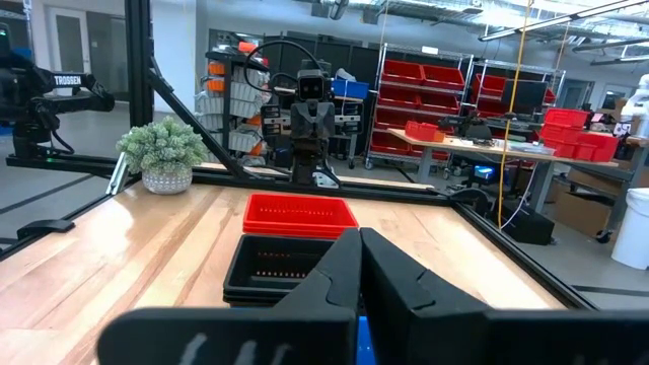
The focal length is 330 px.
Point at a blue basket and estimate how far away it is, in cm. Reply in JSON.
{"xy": [352, 89], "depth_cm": 413.8}
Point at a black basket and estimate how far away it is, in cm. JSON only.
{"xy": [274, 260], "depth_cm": 39.7}
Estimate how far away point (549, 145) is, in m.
2.66
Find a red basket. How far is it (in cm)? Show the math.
Pixel: (404, 72)
Edge pixels: (384, 69), (422, 75)
Size in the image = √((422 - 384)² + (75 - 69)²) = 38 px
True size ≈ 51.3 cm
Depth = focal length · true size / size in the image = 330 · 51.3 / 38 = 445.5 cm
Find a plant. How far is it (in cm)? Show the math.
Pixel: (163, 147)
Edge pixels: (126, 159), (199, 136)
Size in the image = √((199 - 126)² + (159 - 136)²) = 77 px
True size ≈ 13.5 cm
Depth = focal length · true size / size in the image = 330 · 13.5 / 77 = 57.9 cm
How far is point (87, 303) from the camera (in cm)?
34.0
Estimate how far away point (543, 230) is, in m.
2.81
